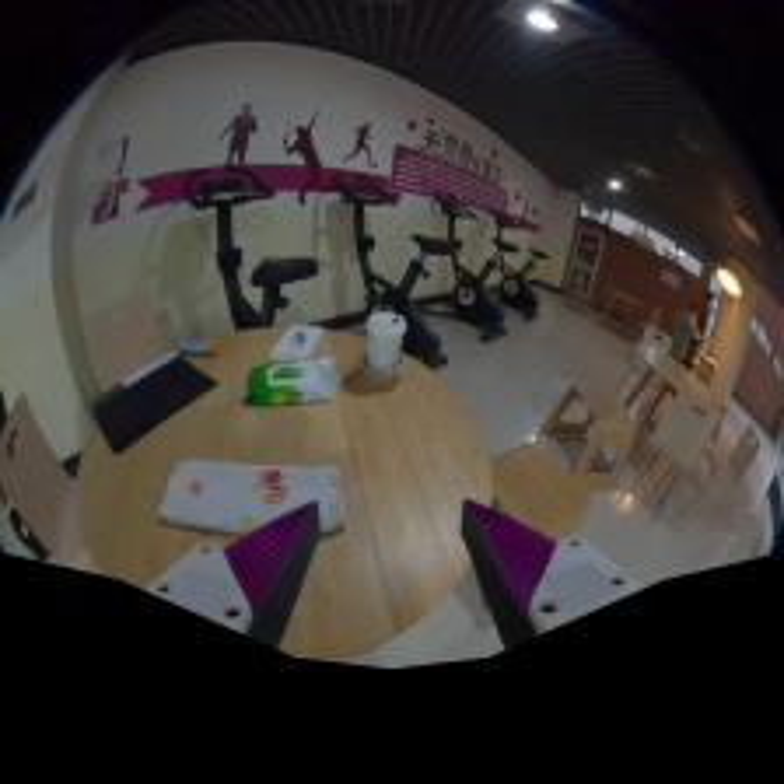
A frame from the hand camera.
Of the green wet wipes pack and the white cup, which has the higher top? The white cup.
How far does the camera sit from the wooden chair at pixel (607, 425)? Approximately 130.3 cm.
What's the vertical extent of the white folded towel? Approximately 2.4 cm.
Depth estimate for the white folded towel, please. Approximately 40.1 cm.
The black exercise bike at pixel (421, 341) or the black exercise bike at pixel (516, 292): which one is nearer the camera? The black exercise bike at pixel (421, 341).
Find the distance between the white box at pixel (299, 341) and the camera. Approximately 80.8 cm.
